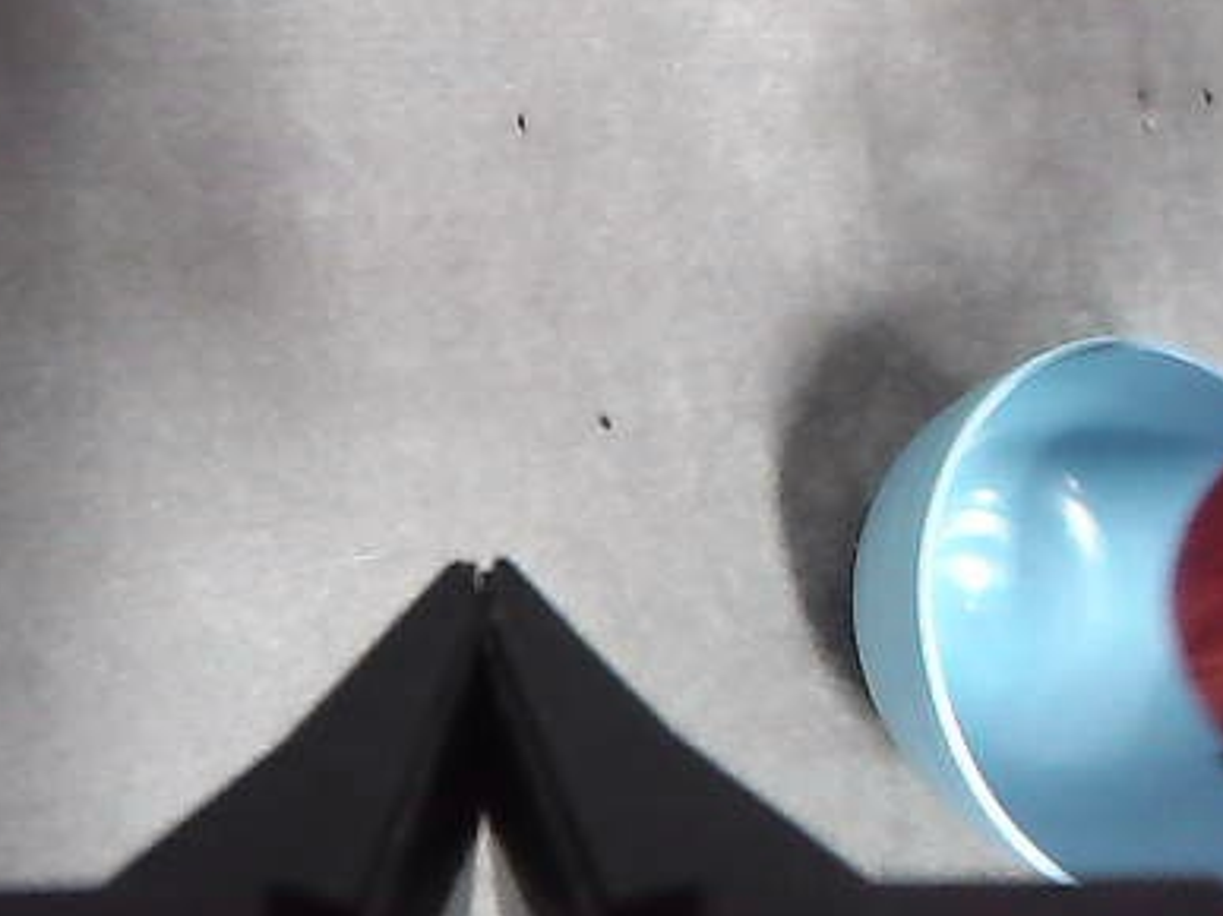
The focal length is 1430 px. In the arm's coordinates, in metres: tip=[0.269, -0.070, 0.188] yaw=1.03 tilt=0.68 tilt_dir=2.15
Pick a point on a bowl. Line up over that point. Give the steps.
Bowl: pixel (1041, 617)
Spot straight below the gripper: (185, 670)
Error right in the picture ≈ 0.211 m
Error up in the picture ≈ 0.012 m
Picture right, in the arm's axes = (cos(yaw), sin(yaw)) = (cos(1.03), sin(1.03)) = (0.515, 0.857)
Picture up, in the arm's axes = (-sin(yaw), cos(yaw)) = (-0.857, 0.515)
Move = error right × picture right + error up × picture up = 0.211 × (0.515, 0.857) + 0.012 × (-0.857, 0.515) = (0.098, 0.187) m
Target = tip + move = (0.269, -0.070) + (0.098, 0.187) = (0.367, 0.117) m
Distance to move = √(0.098² + 0.187²) = 0.211 m
Lined up before moving (within 0.02 m)? 0.211 ≥ 0.02, so no
